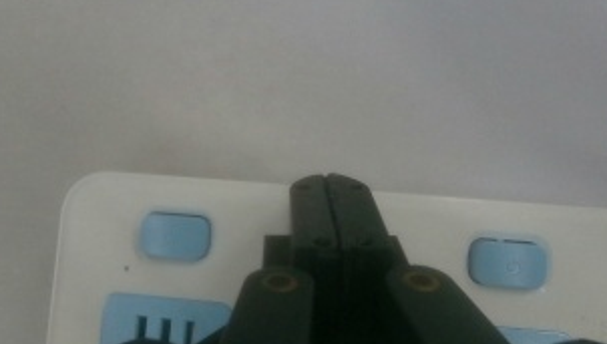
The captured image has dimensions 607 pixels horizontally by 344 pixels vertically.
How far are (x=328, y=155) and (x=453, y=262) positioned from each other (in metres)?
0.053

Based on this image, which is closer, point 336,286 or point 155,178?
point 336,286

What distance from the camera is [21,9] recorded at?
0.150 m

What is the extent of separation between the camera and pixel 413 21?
0.147 m

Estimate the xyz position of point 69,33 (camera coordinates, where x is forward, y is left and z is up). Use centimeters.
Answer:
(14.9, 8.1, 4.8)

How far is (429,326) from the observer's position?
60mm

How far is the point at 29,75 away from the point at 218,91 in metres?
0.067

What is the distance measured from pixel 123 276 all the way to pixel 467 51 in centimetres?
12.6

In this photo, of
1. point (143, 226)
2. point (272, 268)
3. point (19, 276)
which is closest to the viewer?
point (272, 268)

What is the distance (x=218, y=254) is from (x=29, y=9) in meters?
0.114

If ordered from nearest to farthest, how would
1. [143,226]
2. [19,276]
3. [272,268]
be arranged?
1. [272,268]
2. [143,226]
3. [19,276]

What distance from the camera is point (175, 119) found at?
146 mm

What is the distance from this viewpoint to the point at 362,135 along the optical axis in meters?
0.144

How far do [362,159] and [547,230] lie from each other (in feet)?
0.185

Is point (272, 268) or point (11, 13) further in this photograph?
point (11, 13)

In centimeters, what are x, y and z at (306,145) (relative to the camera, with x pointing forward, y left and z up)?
(14.4, -0.1, 0.8)

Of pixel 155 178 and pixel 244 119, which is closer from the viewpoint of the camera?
pixel 155 178

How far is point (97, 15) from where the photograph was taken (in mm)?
149

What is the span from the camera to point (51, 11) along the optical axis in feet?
0.490

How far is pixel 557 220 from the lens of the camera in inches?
4.39

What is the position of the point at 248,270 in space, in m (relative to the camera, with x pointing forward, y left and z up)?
(0.111, 0.014, -0.025)

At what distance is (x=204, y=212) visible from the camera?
11.3 centimetres
